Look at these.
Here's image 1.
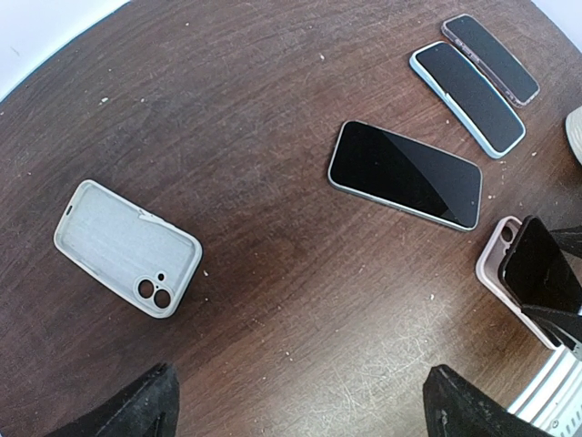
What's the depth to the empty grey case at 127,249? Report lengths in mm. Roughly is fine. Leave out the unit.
243
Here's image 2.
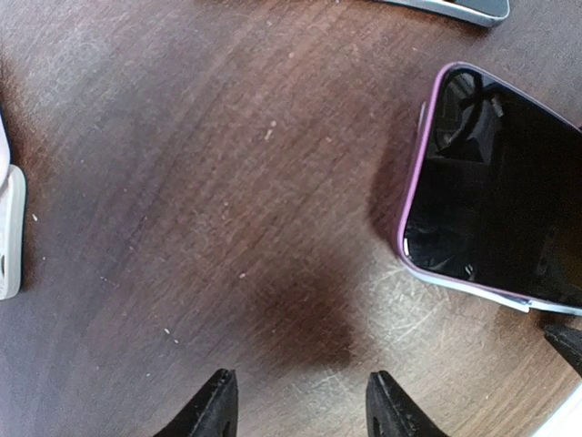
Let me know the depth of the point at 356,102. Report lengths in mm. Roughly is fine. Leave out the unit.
106
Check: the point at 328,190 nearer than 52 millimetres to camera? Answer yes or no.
no
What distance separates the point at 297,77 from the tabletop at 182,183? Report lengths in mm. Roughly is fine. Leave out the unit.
60
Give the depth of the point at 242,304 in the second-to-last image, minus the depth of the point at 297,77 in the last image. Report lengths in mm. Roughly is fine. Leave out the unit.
135
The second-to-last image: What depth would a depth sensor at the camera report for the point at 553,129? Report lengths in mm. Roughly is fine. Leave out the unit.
295
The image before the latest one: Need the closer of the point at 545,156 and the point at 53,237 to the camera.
point at 53,237
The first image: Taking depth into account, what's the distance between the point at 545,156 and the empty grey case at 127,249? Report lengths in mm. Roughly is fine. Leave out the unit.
467
